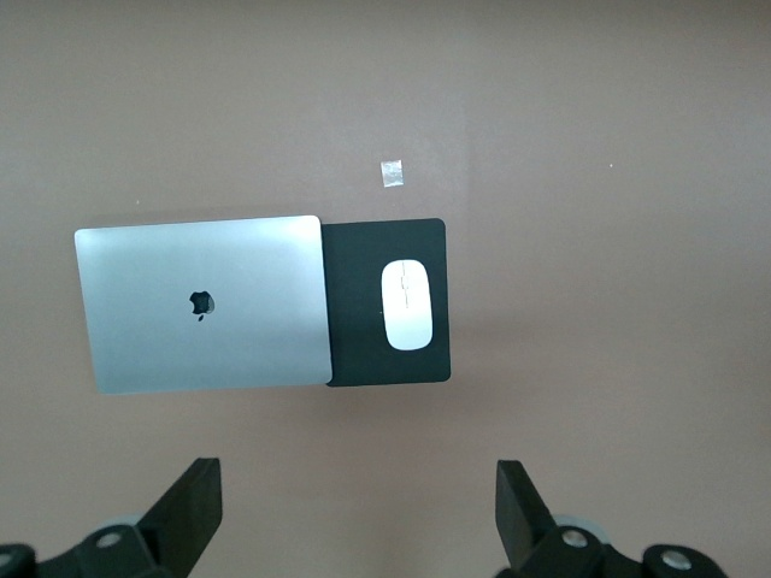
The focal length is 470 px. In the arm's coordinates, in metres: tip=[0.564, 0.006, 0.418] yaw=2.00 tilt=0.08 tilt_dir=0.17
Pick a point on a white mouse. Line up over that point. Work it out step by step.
White mouse: pixel (407, 319)
Spot straight below the gripper: (387, 289)
Error right in the picture ~ 0.024 m
Error up in the picture ~ -0.039 m
Picture right, in the arm's axes = (cos(yaw), sin(yaw)) = (cos(2.00), sin(2.00)) = (-0.416, 0.909)
Picture up, in the arm's axes = (-sin(yaw), cos(yaw)) = (-0.909, -0.416)
Move = error right * picture right + error up * picture up = 0.024 * (-0.416, 0.909) + (-0.039) * (-0.909, -0.416) = (0.025, 0.038) m
Target = tip + move = (0.564, 0.006) + (0.025, 0.038) = (0.589, 0.044) m
Distance to move = sqrt(0.025**2 + 0.038**2) = 0.045 m
Lined up before the move (within 0.02 m)? 0.045 >= 0.02, so no
